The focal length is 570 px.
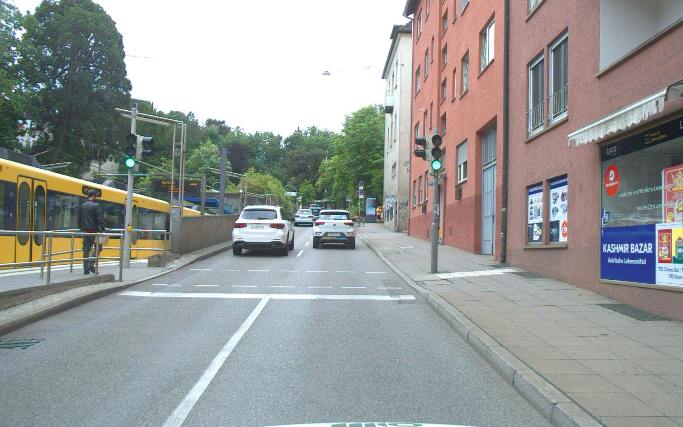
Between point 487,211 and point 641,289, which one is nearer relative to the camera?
point 641,289

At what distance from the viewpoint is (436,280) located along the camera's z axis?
1202cm

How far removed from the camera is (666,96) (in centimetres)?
716

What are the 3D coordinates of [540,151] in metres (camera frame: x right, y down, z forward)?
(4.24, -1.23, 12.59)

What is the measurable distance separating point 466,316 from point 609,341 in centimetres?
184

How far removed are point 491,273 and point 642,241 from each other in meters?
4.40

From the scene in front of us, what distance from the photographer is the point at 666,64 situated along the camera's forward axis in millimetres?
7902

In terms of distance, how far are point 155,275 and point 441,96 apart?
52.1 ft

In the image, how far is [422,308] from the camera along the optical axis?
29.7 ft

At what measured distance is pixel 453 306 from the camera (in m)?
8.28

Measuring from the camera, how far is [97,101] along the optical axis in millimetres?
57359

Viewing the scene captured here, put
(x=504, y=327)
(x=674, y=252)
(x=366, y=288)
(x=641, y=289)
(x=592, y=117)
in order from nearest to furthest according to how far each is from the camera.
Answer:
(x=504, y=327) → (x=674, y=252) → (x=641, y=289) → (x=592, y=117) → (x=366, y=288)

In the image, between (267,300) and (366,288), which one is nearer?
(267,300)

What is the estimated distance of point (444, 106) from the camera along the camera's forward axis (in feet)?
79.5

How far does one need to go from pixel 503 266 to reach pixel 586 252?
12.0 ft

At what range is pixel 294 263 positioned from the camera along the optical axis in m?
16.6

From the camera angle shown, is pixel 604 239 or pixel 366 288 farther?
pixel 366 288

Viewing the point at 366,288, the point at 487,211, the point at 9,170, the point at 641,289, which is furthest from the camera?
the point at 487,211

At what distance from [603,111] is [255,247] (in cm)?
1161

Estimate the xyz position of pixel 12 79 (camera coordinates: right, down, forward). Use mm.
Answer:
(-26238, -9784, 45127)

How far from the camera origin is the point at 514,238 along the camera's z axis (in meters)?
14.1

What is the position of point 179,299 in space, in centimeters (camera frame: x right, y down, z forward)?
(-284, 144, 973)

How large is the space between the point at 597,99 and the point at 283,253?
11.5 m
